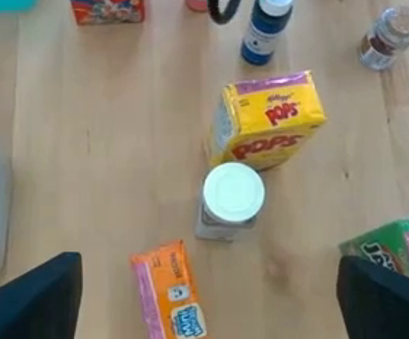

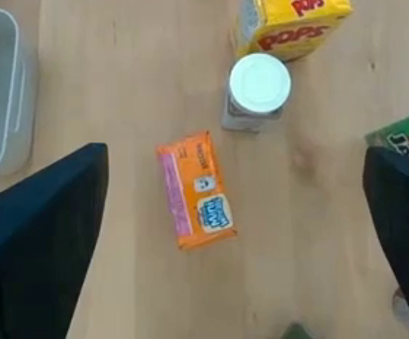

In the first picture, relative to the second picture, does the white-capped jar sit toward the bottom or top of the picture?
bottom
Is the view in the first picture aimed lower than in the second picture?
no
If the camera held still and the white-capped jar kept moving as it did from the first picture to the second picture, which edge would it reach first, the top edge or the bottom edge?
the top edge
